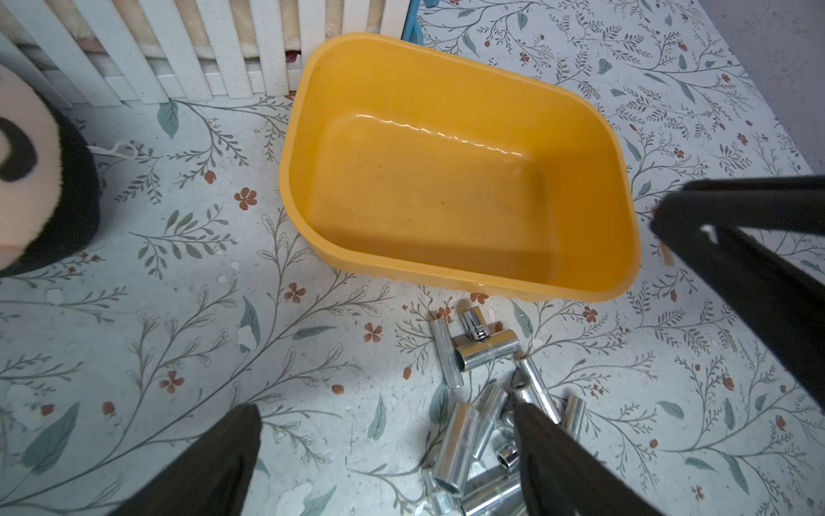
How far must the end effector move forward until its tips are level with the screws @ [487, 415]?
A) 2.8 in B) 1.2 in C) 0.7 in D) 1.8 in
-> A
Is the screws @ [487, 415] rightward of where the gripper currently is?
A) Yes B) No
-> A
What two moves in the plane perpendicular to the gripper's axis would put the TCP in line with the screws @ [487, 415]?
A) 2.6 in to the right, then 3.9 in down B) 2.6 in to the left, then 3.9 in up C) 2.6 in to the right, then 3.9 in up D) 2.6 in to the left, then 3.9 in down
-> A
